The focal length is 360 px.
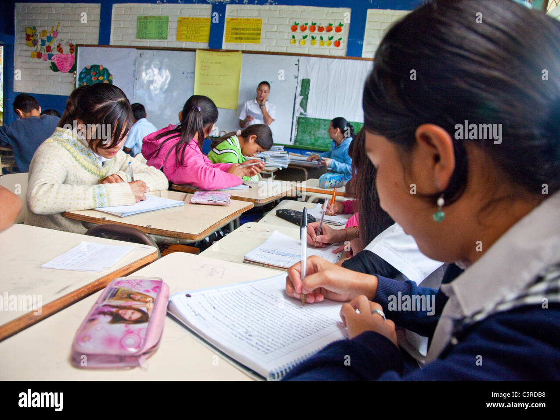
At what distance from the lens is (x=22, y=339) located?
25.4 inches

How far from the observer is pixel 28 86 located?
22.4 ft

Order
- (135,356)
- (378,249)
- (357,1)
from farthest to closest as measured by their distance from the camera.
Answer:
1. (357,1)
2. (378,249)
3. (135,356)

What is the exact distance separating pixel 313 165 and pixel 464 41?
4295 millimetres

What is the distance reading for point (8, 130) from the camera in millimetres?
3844

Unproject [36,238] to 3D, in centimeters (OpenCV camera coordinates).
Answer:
(-75, 9, 112)

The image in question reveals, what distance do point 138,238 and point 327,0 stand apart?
5.20 metres

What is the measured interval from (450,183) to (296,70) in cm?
546

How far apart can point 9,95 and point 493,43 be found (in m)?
8.68

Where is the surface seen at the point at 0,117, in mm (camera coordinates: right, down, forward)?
(-5309, -1757, 6924)

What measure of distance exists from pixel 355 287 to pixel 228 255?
1.74 feet

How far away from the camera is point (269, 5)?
555 cm

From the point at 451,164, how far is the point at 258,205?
199 cm

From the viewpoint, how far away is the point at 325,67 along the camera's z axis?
5379 mm

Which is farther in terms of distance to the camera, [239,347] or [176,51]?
[176,51]

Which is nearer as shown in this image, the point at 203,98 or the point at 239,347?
the point at 239,347

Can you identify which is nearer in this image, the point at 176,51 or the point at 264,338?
the point at 264,338

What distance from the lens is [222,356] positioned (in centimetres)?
63

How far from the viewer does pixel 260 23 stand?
18.4 feet

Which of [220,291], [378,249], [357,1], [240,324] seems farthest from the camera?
[357,1]

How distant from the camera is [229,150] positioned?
3168 mm

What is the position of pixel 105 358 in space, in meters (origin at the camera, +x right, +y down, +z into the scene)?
(-0.28, 0.24, 0.58)

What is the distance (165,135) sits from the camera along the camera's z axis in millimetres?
2637
